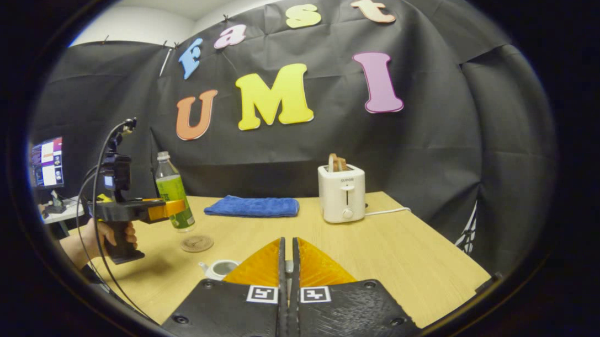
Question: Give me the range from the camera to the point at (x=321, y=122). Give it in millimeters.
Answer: 660 mm

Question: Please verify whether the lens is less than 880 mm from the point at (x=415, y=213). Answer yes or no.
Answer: yes

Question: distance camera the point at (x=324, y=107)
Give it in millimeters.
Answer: 648 mm

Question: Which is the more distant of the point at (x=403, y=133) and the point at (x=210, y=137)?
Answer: the point at (x=210, y=137)

